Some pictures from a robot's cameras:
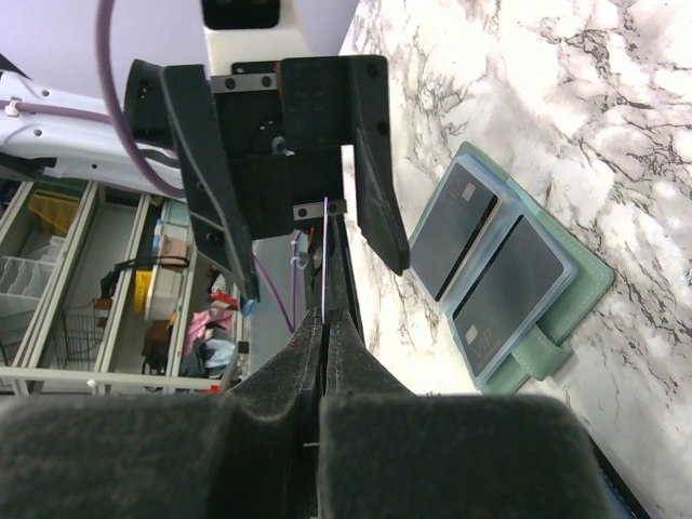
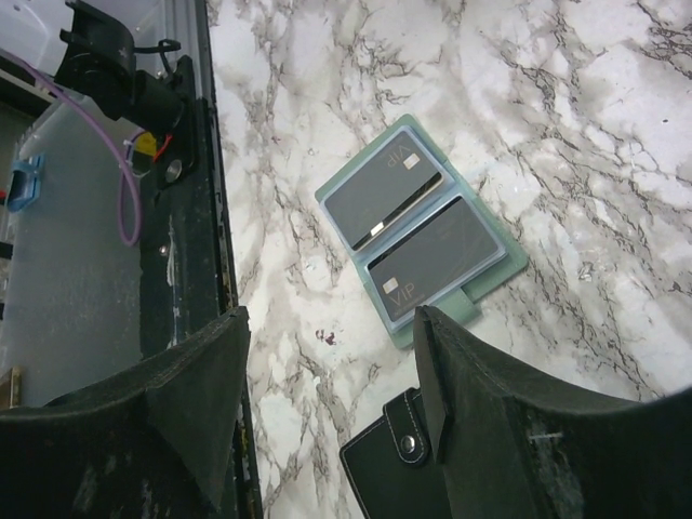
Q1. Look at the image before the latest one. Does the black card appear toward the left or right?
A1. Right.

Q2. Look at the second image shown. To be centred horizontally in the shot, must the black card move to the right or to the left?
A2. Left.

